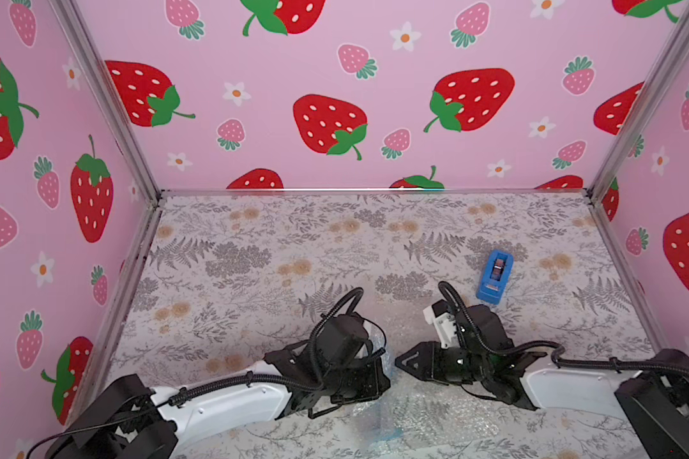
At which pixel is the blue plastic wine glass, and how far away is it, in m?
(376, 424), 0.794 m
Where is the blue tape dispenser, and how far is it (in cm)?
(497, 270), 102.6 cm
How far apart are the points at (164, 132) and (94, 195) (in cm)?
21.7
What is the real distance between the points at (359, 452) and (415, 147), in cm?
71.8
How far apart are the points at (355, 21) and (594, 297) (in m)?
0.788
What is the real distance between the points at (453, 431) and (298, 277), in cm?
46.0
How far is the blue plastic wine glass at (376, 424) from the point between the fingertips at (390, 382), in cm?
7.6
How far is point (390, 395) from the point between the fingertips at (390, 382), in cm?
6.8
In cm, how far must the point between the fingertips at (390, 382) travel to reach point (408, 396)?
8.0
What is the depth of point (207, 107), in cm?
108.9
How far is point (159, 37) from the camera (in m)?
0.952
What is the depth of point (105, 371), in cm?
94.7
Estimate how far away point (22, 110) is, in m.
0.783
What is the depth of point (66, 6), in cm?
86.2
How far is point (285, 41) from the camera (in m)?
0.957
